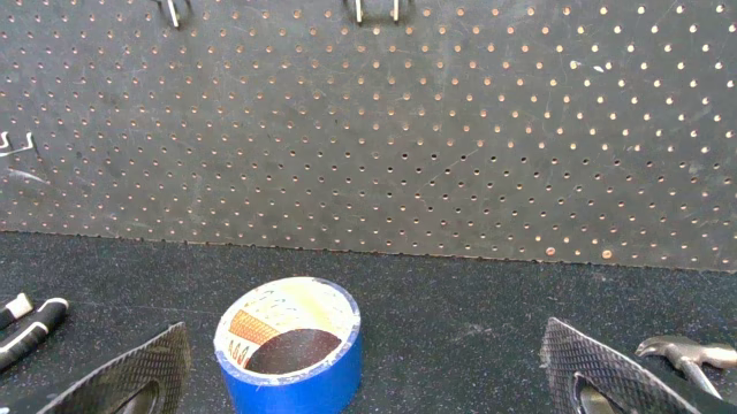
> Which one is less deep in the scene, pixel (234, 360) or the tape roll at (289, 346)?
pixel (234, 360)
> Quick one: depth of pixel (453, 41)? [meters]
0.288
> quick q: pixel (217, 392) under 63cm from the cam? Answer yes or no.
yes
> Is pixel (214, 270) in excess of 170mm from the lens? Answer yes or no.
yes
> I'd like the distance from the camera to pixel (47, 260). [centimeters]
38.5
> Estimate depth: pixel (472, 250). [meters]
0.364
